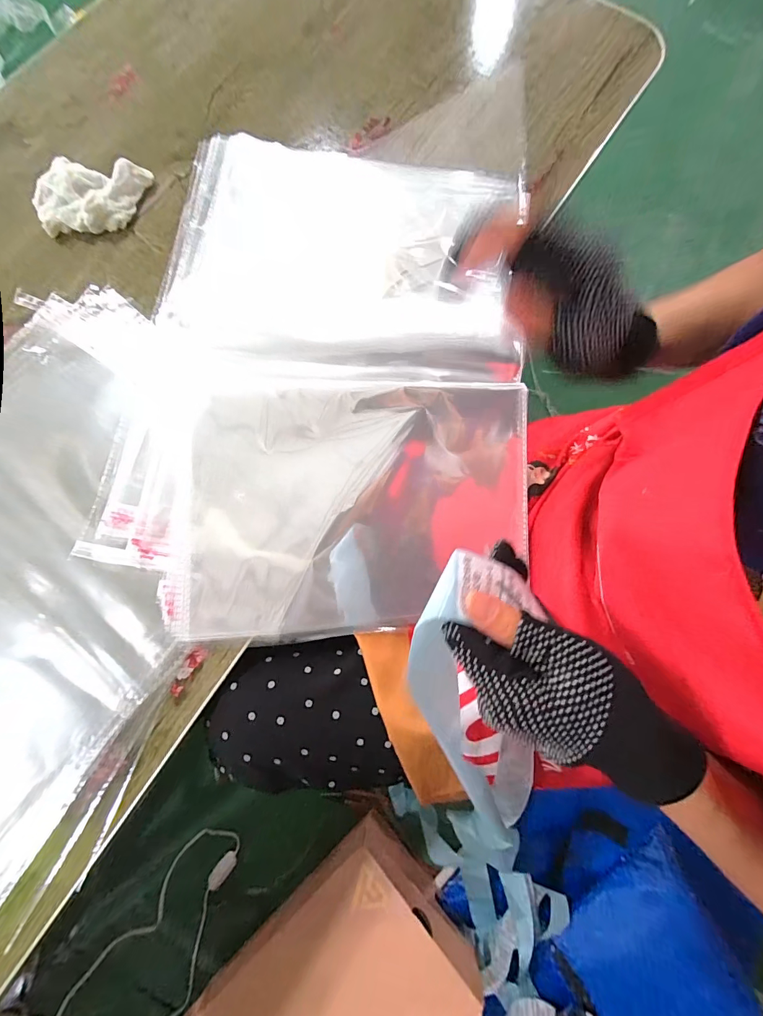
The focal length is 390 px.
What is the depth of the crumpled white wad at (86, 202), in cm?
38.9
